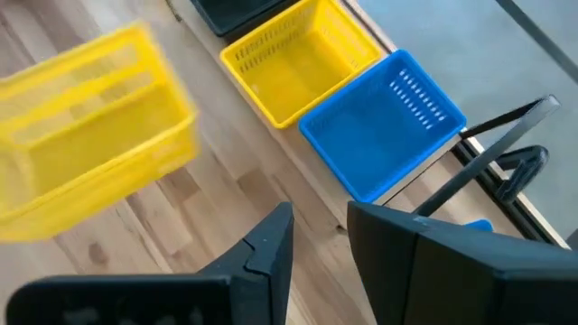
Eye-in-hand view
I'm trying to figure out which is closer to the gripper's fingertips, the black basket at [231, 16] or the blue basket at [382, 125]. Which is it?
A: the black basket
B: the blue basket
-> B
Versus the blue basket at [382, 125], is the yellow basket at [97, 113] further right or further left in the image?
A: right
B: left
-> B
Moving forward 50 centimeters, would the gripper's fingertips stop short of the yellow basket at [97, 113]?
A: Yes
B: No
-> B
